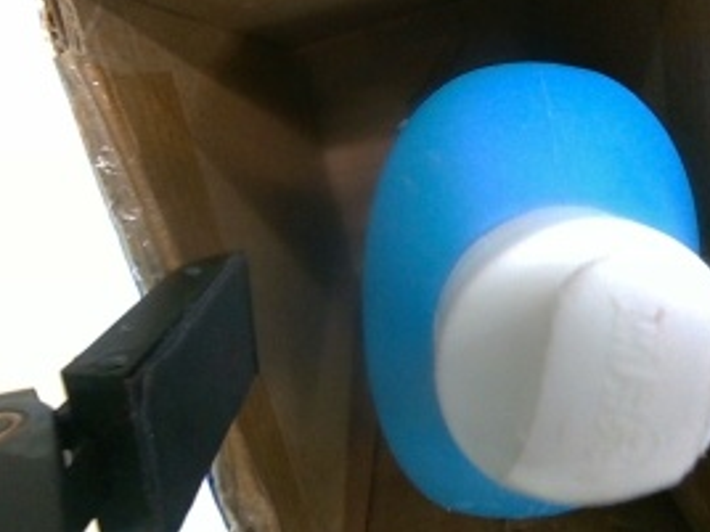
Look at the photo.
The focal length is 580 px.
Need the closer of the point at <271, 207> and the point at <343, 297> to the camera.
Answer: the point at <271, 207>
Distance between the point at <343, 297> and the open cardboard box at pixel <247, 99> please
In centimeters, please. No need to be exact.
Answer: roughly 9 cm
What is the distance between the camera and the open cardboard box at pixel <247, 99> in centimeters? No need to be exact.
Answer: roughly 16 cm
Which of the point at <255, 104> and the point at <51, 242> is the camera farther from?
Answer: the point at <51, 242>
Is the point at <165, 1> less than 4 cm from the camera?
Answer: nope
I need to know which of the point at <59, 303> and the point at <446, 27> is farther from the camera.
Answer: the point at <59, 303>
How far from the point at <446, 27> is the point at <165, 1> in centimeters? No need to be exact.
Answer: roughly 14 cm
